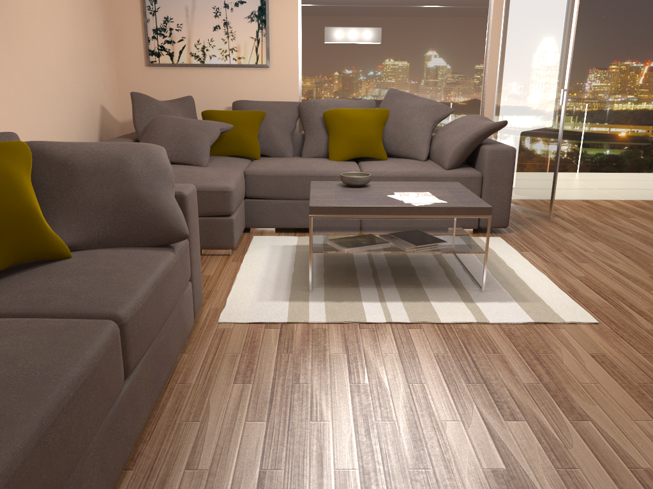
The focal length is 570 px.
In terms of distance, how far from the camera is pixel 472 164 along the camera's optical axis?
16.9 feet

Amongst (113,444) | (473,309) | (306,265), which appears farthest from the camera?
(306,265)

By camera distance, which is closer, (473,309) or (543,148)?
(473,309)

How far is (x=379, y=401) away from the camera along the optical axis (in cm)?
238

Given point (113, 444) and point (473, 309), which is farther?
point (473, 309)

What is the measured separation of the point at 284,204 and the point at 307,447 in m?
2.97

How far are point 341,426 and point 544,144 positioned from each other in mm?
4253

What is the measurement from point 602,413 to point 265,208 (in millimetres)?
3175

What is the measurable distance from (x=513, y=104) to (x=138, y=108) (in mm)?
3692

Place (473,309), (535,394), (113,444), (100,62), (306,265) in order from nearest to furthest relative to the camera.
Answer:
(113,444) → (535,394) → (473,309) → (306,265) → (100,62)

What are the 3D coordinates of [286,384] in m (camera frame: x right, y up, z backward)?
(-0.18, -0.62, -2.50)

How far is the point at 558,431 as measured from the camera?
2185 millimetres

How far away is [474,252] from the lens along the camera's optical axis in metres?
3.52

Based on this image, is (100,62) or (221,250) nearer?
(221,250)

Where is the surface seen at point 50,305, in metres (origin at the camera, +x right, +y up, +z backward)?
(-0.93, -0.21, -1.91)

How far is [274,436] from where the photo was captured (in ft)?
7.02

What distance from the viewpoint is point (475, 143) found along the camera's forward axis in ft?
15.9

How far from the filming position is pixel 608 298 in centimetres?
351

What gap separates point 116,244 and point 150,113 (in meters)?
2.92

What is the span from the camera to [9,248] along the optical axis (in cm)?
209

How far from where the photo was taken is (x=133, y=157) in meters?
2.67

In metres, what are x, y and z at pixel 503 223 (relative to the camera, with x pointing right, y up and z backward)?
(1.53, 0.18, -4.91)

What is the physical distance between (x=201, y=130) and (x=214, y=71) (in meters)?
1.37
